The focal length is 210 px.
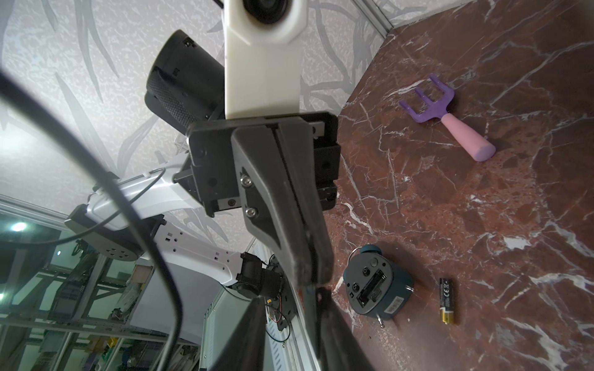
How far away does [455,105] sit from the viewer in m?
0.368

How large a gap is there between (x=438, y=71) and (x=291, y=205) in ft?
1.684

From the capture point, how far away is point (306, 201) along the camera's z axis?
3.48 inches

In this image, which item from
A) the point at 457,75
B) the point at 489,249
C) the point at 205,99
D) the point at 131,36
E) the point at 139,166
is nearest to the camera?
the point at 205,99

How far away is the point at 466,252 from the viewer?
274 millimetres

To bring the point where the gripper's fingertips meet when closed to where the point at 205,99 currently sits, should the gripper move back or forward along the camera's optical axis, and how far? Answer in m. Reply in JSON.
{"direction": "forward", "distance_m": 0.089}

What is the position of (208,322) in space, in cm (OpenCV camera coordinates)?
(-35.7, 55.3, 91.2)

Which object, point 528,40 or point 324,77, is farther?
point 324,77

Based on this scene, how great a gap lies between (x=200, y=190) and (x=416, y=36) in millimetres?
657

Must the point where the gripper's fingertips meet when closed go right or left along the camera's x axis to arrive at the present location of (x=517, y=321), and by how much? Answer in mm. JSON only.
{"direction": "right", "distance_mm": 235}

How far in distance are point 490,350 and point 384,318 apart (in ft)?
0.386

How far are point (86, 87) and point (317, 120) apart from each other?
0.735 meters

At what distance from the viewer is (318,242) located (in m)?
0.078

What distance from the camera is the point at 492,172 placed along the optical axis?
0.285m

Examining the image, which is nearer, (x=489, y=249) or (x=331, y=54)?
(x=489, y=249)

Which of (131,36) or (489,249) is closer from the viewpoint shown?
(489,249)

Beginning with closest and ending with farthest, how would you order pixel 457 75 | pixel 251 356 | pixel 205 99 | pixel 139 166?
pixel 251 356
pixel 205 99
pixel 457 75
pixel 139 166

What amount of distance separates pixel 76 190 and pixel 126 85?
0.345 m

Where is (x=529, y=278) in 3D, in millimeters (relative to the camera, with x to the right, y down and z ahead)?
(254, 91, 221)

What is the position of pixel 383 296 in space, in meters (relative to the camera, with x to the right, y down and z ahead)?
(0.129, 0.140, 0.287)

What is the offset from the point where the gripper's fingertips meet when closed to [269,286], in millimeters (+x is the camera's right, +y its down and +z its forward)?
(-53, 188, 440)

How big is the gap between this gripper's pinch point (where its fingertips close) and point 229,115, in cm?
10.3

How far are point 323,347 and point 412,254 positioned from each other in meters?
0.311

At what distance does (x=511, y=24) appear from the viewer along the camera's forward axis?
34.4 centimetres

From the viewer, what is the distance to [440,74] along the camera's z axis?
1.380 ft

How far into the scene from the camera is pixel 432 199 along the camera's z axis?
336 mm

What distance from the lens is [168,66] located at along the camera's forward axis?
171mm
